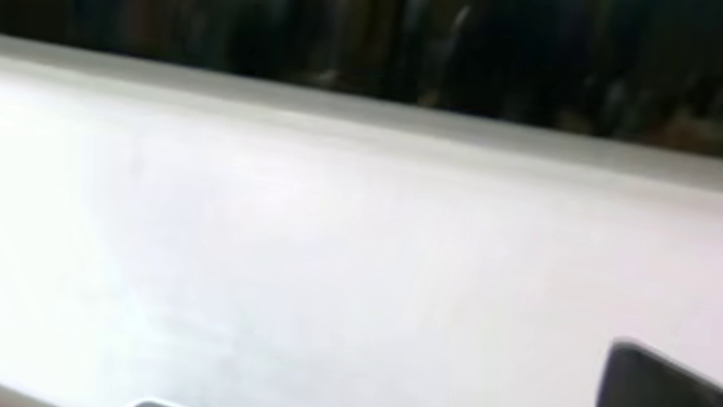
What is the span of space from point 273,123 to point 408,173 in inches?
4.52

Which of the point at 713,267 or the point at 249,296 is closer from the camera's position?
the point at 713,267

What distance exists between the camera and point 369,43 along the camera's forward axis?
55.1cm

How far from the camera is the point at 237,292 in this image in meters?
0.584

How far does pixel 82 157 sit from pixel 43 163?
0.046 m

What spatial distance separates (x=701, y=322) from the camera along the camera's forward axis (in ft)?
1.675

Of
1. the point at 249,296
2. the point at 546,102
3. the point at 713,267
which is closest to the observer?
the point at 713,267

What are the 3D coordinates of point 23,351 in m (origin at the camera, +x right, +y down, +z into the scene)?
(-0.360, 0.159, 0.663)

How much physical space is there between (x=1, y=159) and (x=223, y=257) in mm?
249

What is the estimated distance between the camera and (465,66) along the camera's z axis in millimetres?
543

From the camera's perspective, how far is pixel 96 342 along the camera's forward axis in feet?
2.091

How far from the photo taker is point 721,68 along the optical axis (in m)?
0.509

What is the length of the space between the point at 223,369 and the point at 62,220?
0.211 meters

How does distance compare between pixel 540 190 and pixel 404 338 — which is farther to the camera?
pixel 404 338

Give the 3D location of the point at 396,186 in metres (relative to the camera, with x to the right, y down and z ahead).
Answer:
(0.025, -0.014, 0.527)

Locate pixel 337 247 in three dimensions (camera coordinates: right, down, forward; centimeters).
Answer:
(-2.2, 3.6, 55.2)

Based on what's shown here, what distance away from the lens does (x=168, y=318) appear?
1.999 feet

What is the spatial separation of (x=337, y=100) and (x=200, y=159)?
12.7 centimetres

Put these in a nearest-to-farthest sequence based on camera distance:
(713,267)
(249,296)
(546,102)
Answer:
(713,267), (546,102), (249,296)

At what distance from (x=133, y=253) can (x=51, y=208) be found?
9.6cm

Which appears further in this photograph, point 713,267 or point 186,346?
point 186,346

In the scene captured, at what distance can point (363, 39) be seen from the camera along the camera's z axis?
0.552m

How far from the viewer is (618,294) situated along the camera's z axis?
1.693ft
